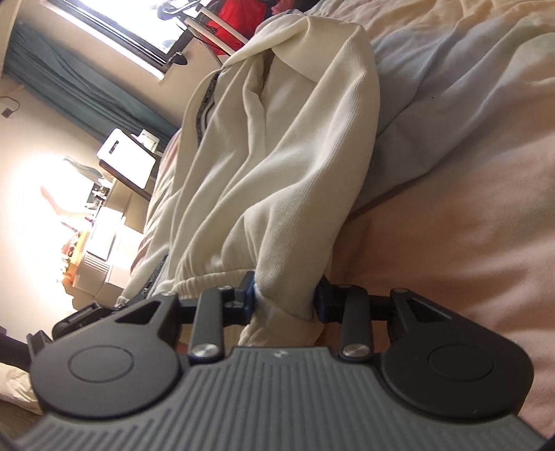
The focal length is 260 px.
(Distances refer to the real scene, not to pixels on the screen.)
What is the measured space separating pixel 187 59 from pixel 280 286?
5.941ft

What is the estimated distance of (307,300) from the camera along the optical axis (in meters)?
0.10

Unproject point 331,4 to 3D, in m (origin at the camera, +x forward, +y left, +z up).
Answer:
(0.376, -0.100, 0.439)

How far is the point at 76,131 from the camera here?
59.40 inches

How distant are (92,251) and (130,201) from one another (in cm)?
40.6

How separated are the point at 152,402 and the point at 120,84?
212.0 centimetres

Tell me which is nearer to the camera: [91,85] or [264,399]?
[264,399]

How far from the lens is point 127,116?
1603 millimetres

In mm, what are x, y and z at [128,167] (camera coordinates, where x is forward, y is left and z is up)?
(1269, 883, 310)

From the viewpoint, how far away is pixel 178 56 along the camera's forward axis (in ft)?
4.42

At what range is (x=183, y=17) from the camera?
2.537 ft

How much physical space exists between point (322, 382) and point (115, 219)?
1473 millimetres

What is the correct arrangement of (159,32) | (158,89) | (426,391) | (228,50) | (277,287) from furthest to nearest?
1. (158,89)
2. (159,32)
3. (228,50)
4. (277,287)
5. (426,391)

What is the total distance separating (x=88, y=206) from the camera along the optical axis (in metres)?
1.39

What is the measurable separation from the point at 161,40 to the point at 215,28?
0.74m

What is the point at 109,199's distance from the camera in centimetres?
121.3

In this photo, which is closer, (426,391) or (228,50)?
(426,391)

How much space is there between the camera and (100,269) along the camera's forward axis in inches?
40.13

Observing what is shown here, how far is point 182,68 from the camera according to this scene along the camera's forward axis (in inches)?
56.56

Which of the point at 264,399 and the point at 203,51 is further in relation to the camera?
the point at 203,51

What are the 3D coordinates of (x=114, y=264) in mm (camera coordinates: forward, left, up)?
(1091, 847, -218)

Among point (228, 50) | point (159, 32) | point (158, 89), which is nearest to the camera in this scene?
point (228, 50)

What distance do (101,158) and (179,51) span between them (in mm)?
892
